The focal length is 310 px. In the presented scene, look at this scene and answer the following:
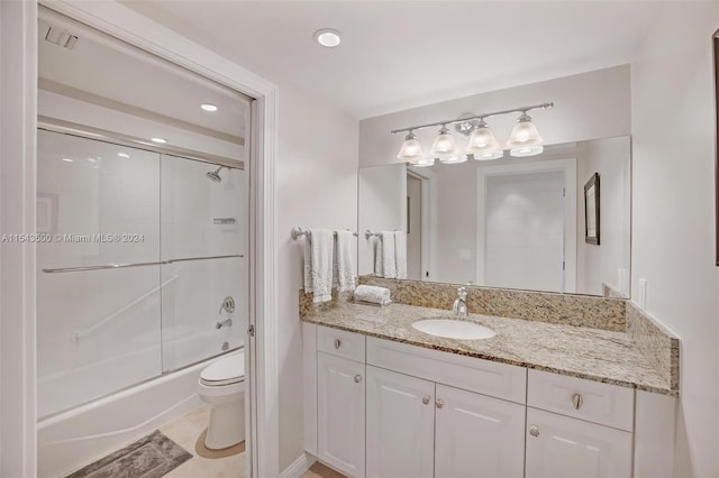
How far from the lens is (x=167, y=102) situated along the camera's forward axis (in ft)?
6.85

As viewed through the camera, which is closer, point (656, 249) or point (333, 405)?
point (656, 249)

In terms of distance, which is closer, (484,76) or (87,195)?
(484,76)

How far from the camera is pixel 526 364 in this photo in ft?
3.92

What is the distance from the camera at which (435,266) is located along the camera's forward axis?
2070 mm

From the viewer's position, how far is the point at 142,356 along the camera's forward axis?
2.51 metres

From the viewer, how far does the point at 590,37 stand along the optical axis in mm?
1335

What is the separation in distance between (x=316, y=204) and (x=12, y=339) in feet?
4.48

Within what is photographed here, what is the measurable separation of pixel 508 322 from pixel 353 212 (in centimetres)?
121

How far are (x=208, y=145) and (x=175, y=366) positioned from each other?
1897mm

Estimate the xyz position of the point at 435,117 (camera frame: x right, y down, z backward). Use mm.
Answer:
(485, -779, -2014)

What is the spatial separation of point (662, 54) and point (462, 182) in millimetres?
1010

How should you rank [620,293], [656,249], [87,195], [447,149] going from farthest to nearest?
[87,195] → [447,149] → [620,293] → [656,249]

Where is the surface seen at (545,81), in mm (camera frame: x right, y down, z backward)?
(1005, -853, -1702)

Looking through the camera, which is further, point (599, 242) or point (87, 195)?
point (87, 195)

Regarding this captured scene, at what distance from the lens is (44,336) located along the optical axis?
2.08 m

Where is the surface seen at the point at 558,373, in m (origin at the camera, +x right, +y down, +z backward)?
(0.73, 0.49, -1.15)

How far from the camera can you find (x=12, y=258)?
2.89ft

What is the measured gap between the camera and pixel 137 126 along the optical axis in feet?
7.48

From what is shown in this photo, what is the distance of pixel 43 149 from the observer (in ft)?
6.66

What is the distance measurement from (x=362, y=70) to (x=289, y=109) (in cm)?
45

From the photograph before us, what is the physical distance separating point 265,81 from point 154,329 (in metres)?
2.21

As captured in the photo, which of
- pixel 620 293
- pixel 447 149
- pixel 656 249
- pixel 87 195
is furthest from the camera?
pixel 87 195
